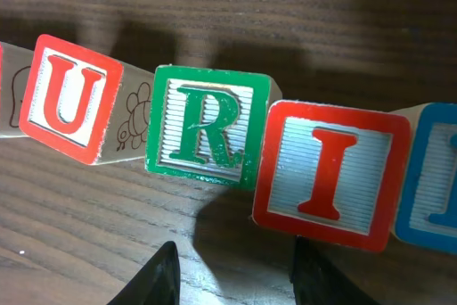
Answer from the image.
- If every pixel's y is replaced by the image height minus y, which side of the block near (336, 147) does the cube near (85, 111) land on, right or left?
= left
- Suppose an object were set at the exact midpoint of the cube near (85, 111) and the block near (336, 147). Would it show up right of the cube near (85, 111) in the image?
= yes
